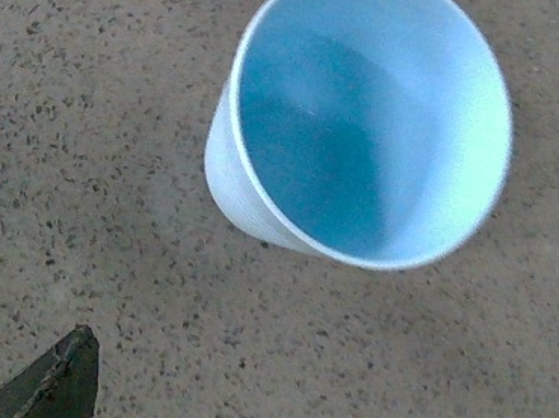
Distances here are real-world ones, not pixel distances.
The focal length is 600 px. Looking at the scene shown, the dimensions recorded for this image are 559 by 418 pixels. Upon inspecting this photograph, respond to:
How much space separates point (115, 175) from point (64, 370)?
12.3cm

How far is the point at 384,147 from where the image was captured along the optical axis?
199 mm

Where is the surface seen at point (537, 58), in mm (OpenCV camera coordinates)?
(117, -69, 268)

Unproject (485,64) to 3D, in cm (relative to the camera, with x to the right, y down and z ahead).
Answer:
(5.5, -3.9, 15.8)

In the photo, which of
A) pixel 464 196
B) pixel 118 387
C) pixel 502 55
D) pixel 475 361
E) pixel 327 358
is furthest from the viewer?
pixel 502 55

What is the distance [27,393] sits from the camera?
0.08 meters

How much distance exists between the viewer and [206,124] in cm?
21.4

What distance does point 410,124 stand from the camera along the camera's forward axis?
0.607 feet

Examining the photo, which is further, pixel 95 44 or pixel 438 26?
pixel 95 44

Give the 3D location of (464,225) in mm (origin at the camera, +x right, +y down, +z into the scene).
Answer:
(47, 4, 153)

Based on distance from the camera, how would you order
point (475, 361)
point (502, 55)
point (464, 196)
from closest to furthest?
1. point (464, 196)
2. point (475, 361)
3. point (502, 55)

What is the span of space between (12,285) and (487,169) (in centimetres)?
14.5

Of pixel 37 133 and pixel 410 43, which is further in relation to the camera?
pixel 37 133

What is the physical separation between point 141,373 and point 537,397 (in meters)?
0.16

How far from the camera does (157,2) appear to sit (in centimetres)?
21.3

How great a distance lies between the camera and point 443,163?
170 mm

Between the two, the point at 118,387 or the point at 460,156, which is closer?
the point at 460,156

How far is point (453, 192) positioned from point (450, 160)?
0.034 ft

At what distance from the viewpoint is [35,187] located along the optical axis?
193 millimetres

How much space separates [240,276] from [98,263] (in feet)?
0.16

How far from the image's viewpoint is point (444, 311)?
23.7 cm

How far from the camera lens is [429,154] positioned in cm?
17.5

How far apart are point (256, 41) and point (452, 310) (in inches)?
5.69
